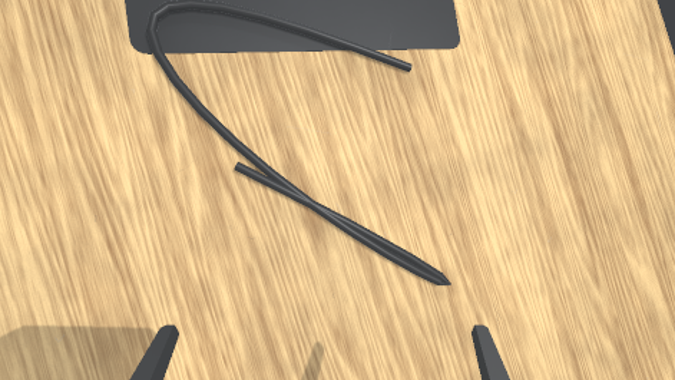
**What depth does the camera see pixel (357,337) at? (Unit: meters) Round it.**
0.24 meters.

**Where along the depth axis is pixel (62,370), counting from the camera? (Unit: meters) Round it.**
0.21 meters.

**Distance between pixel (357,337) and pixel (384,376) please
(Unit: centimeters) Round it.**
3 centimeters.

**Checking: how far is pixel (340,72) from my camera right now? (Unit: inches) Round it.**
11 inches.

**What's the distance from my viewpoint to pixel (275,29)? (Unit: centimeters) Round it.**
26 centimeters.

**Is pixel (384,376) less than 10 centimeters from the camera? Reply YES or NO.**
NO.

